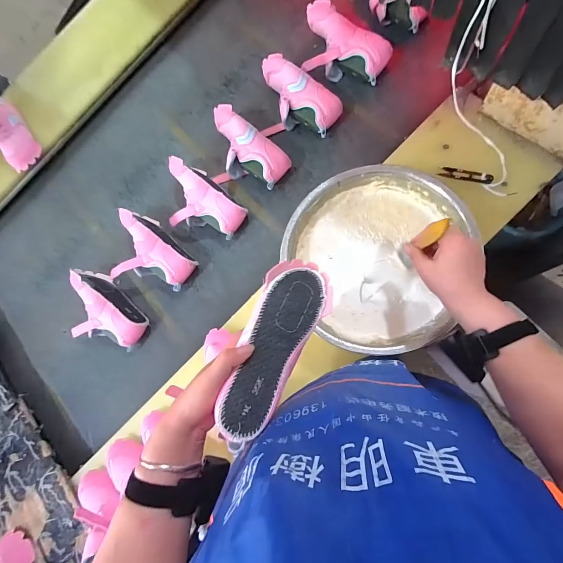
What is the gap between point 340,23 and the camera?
750mm

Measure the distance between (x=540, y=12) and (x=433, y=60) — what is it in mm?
344

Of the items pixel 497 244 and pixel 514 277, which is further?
pixel 514 277

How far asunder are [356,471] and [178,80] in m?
1.06

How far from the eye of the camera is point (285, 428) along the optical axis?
1.000 feet

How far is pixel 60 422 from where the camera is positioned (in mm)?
774

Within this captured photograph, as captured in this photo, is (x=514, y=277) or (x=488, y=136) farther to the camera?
(x=514, y=277)

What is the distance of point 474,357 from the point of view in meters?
0.38

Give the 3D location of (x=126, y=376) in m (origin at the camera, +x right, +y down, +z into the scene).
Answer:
(-0.388, 0.245, 0.770)

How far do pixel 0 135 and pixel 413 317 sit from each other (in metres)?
1.15

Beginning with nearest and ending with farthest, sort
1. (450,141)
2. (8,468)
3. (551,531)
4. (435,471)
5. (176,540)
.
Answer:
(551,531)
(435,471)
(176,540)
(450,141)
(8,468)

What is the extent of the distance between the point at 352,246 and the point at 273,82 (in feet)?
1.66

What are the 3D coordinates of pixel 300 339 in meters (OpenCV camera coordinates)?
(0.025, 0.074, 0.371)

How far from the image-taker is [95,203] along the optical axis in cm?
87.9

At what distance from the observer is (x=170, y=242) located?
779 mm

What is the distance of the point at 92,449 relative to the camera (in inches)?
28.84

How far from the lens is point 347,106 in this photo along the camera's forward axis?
0.78 metres

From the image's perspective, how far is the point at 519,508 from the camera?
0.16 metres

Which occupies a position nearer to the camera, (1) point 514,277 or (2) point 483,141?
(2) point 483,141

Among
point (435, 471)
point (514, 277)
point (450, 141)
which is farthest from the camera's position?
point (514, 277)

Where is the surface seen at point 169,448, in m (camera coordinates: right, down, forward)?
(-0.122, 0.186, 0.328)

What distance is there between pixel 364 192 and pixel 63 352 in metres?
0.87

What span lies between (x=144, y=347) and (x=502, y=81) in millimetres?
933
